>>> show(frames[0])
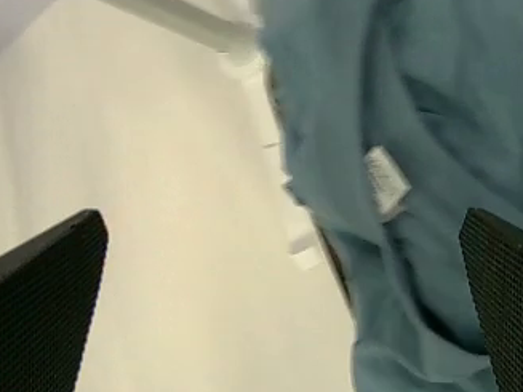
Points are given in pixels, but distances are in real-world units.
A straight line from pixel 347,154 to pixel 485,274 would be 0.127 metres long.
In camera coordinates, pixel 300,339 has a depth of 0.453 metres.
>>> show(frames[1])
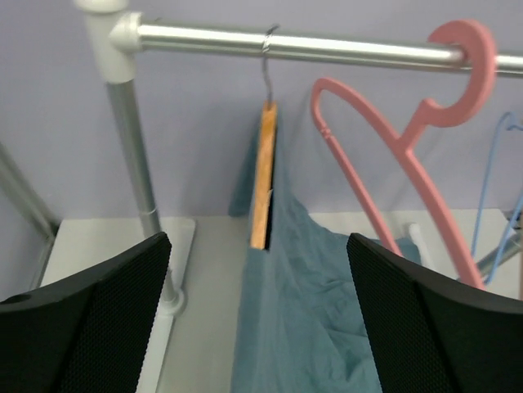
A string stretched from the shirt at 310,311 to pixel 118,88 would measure 0.529 metres.
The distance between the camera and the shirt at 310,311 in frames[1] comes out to 0.621 metres.
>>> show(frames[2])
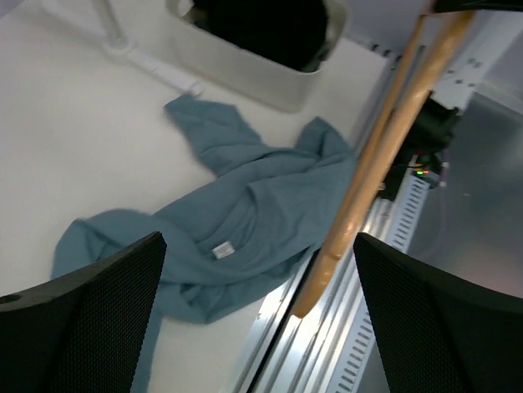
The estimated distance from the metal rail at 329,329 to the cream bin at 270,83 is 0.408 metres.
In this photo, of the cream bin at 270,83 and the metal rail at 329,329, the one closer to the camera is the metal rail.
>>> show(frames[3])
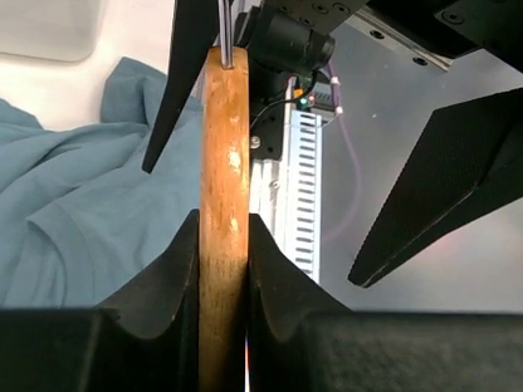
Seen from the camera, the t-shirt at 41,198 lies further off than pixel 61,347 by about 0.355 metres.
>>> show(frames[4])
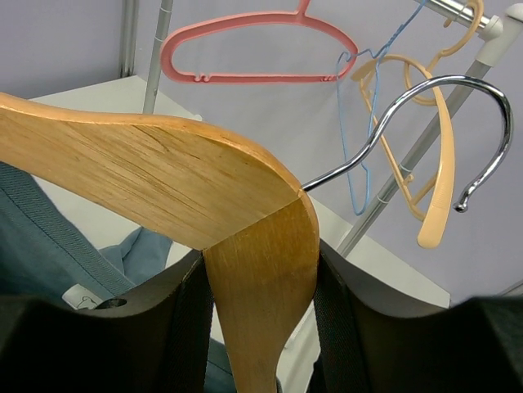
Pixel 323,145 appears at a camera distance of 0.794 metres.
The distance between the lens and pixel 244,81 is 0.501 metres.
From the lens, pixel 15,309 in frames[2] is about 0.065 metres away.
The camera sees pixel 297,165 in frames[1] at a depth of 0.631 metres.
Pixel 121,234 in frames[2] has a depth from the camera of 0.452 metres.
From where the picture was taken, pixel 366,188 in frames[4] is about 0.789 metres away.
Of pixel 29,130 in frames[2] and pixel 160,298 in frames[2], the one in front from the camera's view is pixel 160,298 in frames[2].
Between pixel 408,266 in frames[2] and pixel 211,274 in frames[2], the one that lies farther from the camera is pixel 211,274 in frames[2].
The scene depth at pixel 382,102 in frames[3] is 0.628 metres.
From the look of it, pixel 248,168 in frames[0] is 0.501 metres from the camera.
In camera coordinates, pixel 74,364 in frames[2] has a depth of 0.078 metres.
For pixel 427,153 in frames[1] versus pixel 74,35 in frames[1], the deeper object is pixel 427,153 in frames[1].
